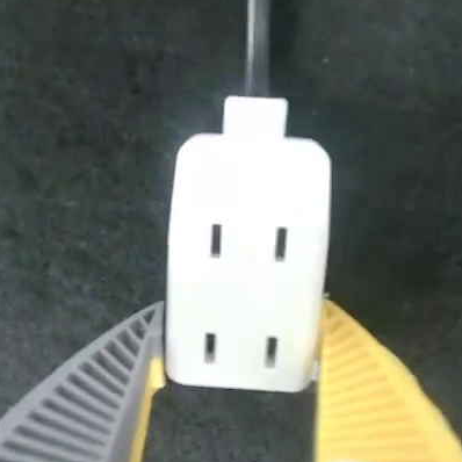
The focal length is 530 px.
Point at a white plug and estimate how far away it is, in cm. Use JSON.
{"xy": [251, 186], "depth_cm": 9.6}
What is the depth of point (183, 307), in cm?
10.6
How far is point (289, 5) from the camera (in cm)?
10.2
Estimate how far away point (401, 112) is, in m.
0.104
